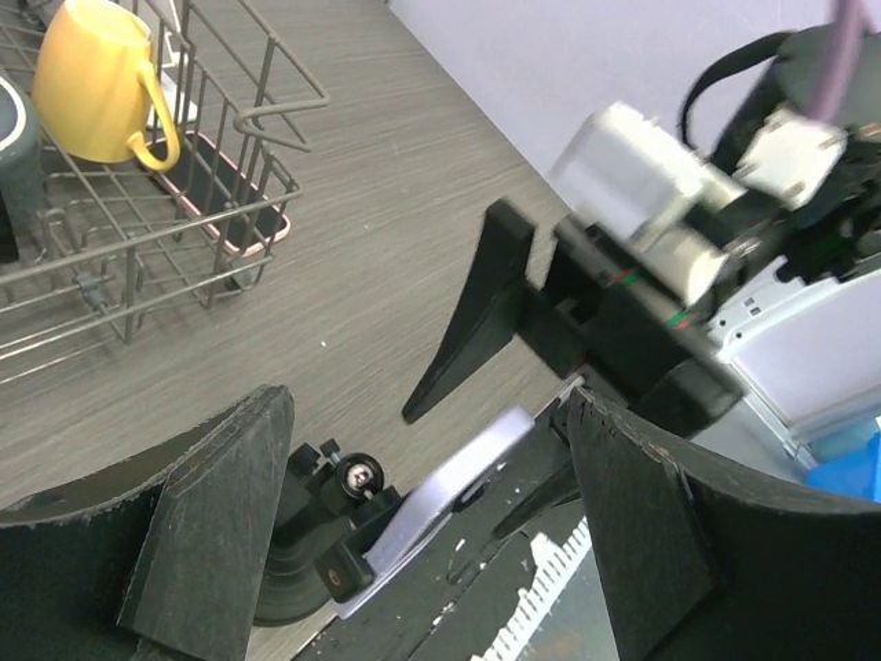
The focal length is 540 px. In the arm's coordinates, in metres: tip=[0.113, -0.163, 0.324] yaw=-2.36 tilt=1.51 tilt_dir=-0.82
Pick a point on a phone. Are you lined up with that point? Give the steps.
Phone: at (446, 485)
Spot straight below the gripper: (231, 593)
Gap right in the picture ≈ 0.034 m
Gap up in the picture ≈ -0.001 m
Picture right, in the arm's axes = (cos(yaw), sin(yaw)) = (cos(-2.36), sin(-2.36)) = (-0.710, -0.704)
Picture up, in the arm's axes = (-sin(yaw), cos(yaw)) = (0.704, -0.710)
Move = gap right × picture right + gap up × picture up = 0.034 × (-0.710, -0.704) + (-0.001) × (0.704, -0.710) = (-0.025, -0.023) m
Goal = tip + move = (0.113, -0.163) + (-0.025, -0.023) = (0.088, -0.186) m
Distance to move = √((-0.025)² + (-0.023)²) = 0.034 m
Lined up (within 0.02 m)? 0.034 ≥ 0.02, so no
